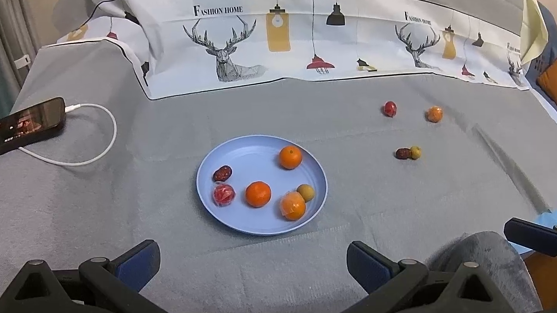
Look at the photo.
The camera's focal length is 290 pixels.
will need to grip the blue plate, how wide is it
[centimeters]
~19.9 centimeters

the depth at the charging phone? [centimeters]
~28.9 centimeters

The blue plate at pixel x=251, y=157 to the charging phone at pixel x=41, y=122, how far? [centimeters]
~33.5 centimeters

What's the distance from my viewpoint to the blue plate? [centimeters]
~48.8 centimeters

